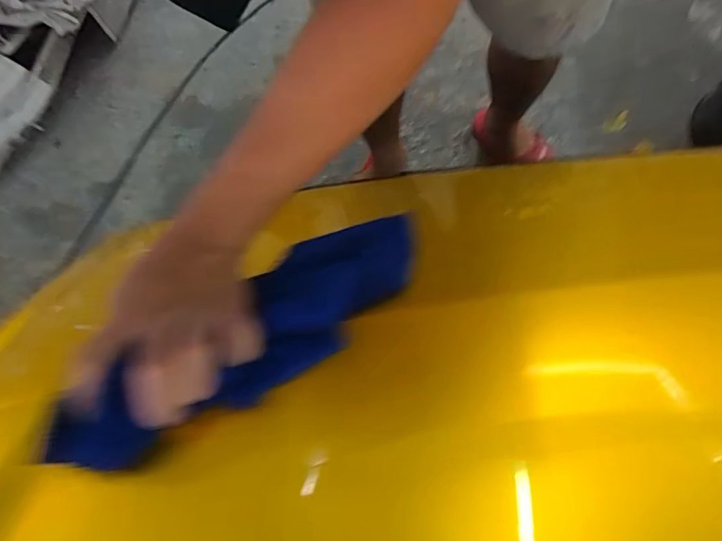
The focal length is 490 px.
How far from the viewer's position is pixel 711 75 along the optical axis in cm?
121.1

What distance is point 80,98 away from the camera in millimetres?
1250

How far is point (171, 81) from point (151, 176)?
0.28 meters

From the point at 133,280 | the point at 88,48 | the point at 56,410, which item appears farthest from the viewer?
the point at 88,48

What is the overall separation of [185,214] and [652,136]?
118.2cm

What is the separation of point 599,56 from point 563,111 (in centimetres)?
23.1

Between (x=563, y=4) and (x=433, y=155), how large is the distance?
0.64 meters

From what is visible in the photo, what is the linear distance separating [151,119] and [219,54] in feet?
0.81

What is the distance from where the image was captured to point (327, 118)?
0.34m

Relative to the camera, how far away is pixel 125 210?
1135mm

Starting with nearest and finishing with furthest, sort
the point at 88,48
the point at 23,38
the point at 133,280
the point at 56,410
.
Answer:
the point at 56,410, the point at 133,280, the point at 23,38, the point at 88,48

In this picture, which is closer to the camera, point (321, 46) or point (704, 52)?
point (321, 46)

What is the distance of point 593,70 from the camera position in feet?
4.18

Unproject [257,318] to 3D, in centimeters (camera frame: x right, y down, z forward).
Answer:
(-7.1, 3.3, 32.8)

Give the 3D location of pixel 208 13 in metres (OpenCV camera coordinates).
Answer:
(-0.209, -0.351, 0.656)

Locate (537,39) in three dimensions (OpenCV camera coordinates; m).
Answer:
(0.229, -0.300, 0.631)

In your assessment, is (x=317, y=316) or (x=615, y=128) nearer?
(x=317, y=316)

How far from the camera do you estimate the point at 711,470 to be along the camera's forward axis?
85.4cm

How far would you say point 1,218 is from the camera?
113.3 centimetres

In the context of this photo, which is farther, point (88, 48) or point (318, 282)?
point (88, 48)

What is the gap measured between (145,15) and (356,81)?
125.9cm

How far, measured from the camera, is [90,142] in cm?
121.2

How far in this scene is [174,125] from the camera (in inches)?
48.81
